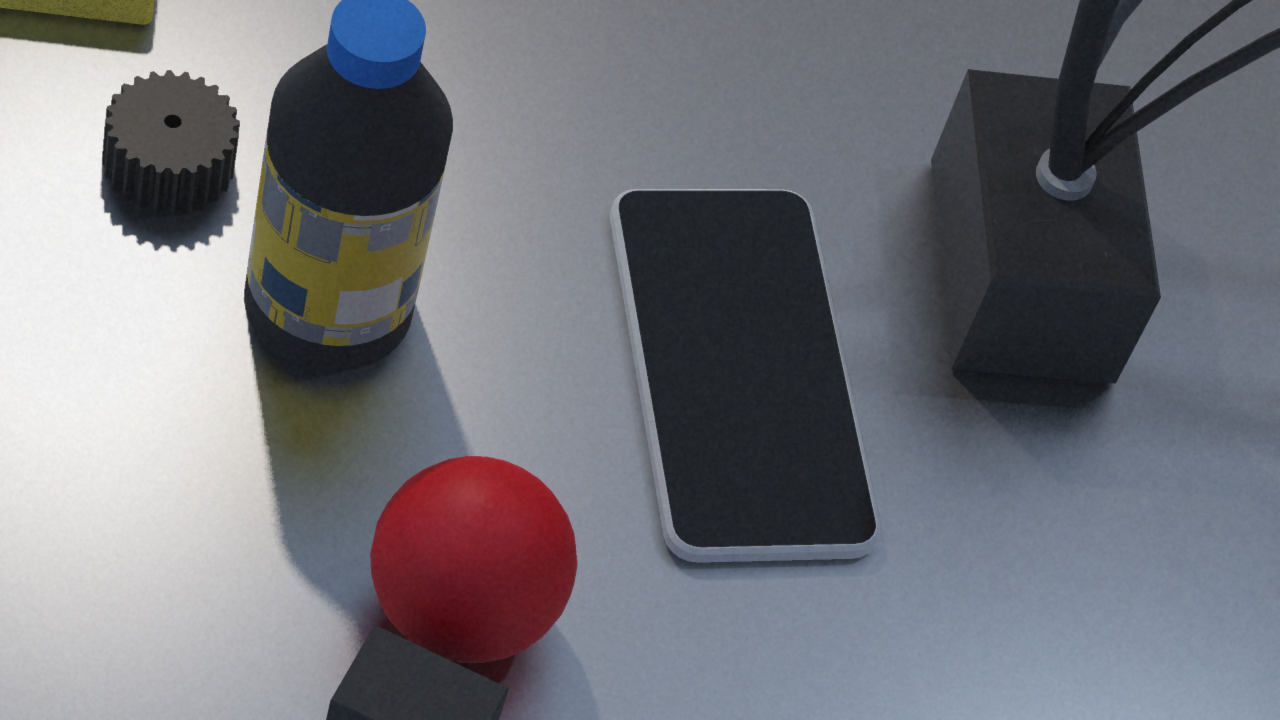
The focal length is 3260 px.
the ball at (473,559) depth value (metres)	1.018
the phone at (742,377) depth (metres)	1.145
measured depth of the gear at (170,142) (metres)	1.139
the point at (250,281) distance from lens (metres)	1.117
